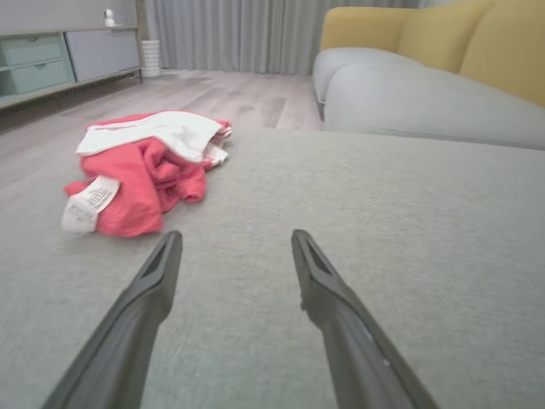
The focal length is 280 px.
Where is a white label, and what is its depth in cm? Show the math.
Location: (89, 202)
Opposite edges: (72, 231), (104, 177)
Apparent span = sqrt((104 - 72)**2 + (231 - 177)**2) = 63 px
Actual span ~ 5.0 cm
Depth = focal length * actual span / apparent span = 280 * 5.0 / 63 = 22.2 cm
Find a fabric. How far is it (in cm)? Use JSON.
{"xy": [389, 100], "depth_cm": 70.8}
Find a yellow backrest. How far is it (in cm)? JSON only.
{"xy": [531, 55], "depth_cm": 87.2}
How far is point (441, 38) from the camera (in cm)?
150.6
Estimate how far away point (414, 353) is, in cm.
14.9
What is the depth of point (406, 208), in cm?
24.0
